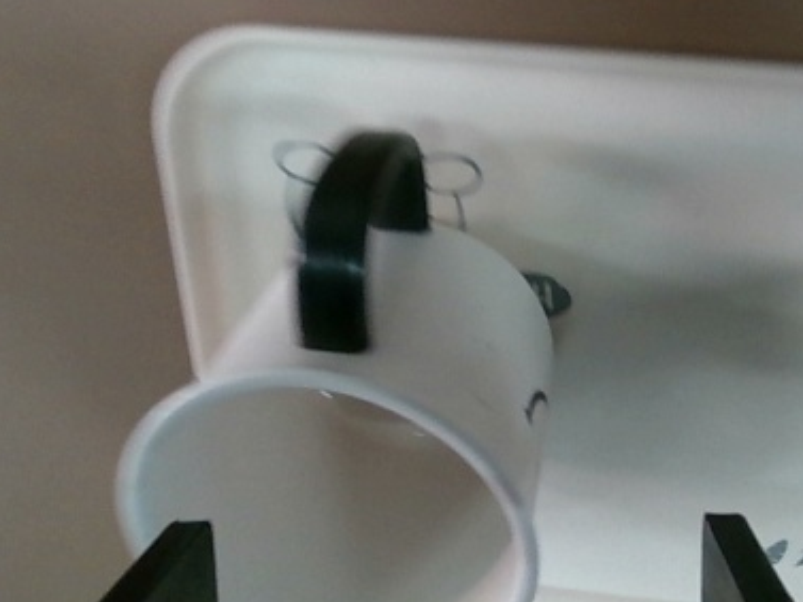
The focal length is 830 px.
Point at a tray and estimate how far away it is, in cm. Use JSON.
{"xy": [720, 194], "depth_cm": 22.9}
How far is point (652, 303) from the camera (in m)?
0.246
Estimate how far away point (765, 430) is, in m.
0.261
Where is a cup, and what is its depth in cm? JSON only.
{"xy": [358, 449], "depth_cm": 25.9}
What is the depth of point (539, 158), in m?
0.231
